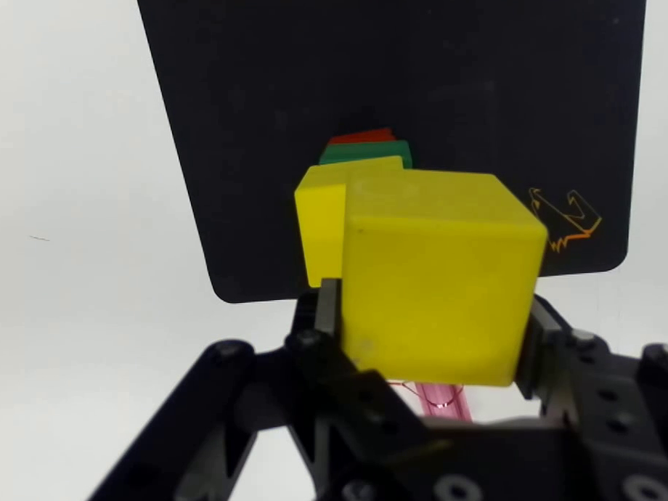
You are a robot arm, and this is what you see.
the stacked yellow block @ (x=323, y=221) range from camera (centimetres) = 25
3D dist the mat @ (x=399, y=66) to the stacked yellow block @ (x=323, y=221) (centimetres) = 21
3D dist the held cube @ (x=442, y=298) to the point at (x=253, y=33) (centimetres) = 34
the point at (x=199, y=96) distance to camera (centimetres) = 43
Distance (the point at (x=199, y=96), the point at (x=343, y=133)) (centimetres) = 12
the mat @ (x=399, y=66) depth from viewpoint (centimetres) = 41
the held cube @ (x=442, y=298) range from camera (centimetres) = 14
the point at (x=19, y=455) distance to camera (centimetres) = 63
